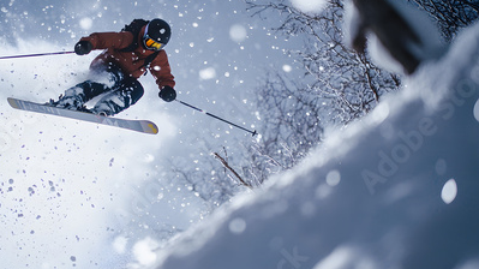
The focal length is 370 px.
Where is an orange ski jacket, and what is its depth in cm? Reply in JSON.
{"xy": [130, 58], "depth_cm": 391.9}
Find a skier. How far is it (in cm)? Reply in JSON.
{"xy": [121, 67], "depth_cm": 393.0}
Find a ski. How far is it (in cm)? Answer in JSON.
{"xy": [87, 117], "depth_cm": 392.1}
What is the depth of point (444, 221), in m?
1.142
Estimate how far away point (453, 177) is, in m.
1.165
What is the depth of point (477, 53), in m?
1.209
